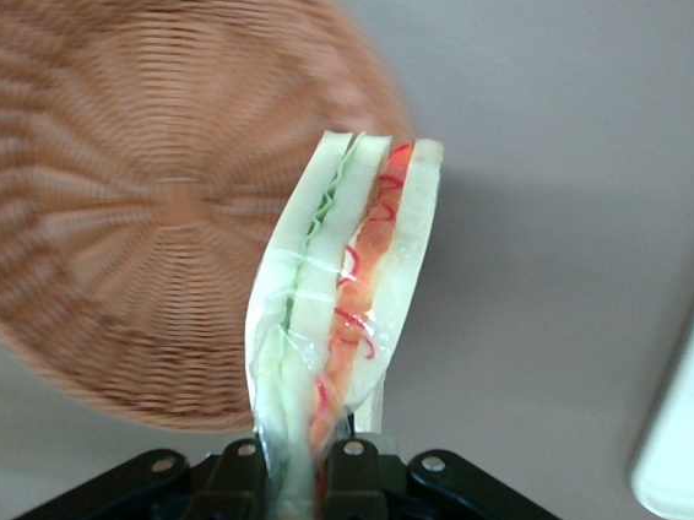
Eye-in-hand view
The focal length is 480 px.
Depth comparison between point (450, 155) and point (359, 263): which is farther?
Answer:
point (450, 155)
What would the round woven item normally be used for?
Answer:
It is normally used for holding or serving things such as bread or fruit.
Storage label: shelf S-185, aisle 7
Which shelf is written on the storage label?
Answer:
The label says shelf S-185.
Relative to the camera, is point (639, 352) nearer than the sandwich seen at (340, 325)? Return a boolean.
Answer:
false
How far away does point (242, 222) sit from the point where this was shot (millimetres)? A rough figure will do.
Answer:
307 mm
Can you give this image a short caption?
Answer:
Gripper holding a wrapped sandwich
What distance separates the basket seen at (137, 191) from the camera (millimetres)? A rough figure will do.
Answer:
308 mm
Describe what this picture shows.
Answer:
A black gripper is holding a sandwich in clear plastic wrap, with white bread and green and orange-red layers of filling. Behind it, a round woven brown basket rests on a plain grey surface. Part of a pale, rounded object shows at the right edge.
